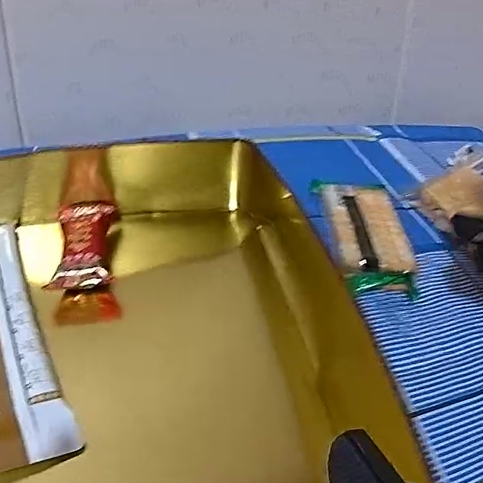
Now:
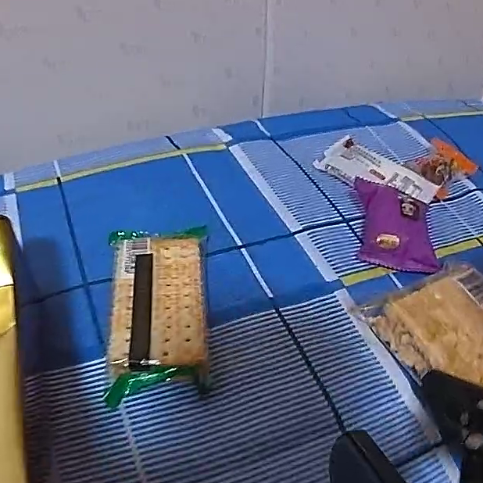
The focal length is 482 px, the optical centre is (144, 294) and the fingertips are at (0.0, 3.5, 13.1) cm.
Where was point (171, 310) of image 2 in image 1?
[383, 234]
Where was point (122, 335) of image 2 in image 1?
[350, 246]
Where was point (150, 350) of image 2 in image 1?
[375, 258]
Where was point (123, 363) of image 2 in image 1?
[357, 265]
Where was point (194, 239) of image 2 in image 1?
[383, 192]
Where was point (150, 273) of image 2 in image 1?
[356, 209]
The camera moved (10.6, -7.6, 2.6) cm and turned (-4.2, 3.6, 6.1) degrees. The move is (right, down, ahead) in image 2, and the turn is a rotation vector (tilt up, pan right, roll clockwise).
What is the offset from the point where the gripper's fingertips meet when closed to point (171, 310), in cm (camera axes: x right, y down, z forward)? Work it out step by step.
Same point in image 1: (383, 234)
Lens distortion: too large to triangulate
Estimated depth ≈ 23.7 cm
Right of the camera = (x − centre x) × depth ÷ focal length = (171 − 144) × 23.7 ÷ 482 = 1.3 cm
Down from the camera = (y − centre y) × depth ÷ focal length = (310 − 294) × 23.7 ÷ 482 = 0.8 cm
From the fingertips = (right, down, depth) − fingertips = (1.3, 0.8, 23.7) − (0.0, 3.5, 13.1) = (1.3, -2.7, 10.6) cm
Would the fingertips close on that exact spot? no
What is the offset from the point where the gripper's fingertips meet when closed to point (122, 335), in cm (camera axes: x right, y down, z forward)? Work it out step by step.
Same point in image 1: (350, 246)
Lens distortion: too large to triangulate
Estimated depth ≈ 22.8 cm
Right of the camera = (x − centre x) × depth ÷ focal length = (122 − 144) × 22.8 ÷ 482 = -1.0 cm
Down from the camera = (y − centre y) × depth ÷ focal length = (335 − 294) × 22.8 ÷ 482 = 1.9 cm
From the fingertips = (right, down, depth) − fingertips = (-1.0, 1.9, 22.8) − (0.0, 3.5, 13.1) = (-1.0, -1.6, 9.7) cm
Would the fingertips close on that exact spot? no
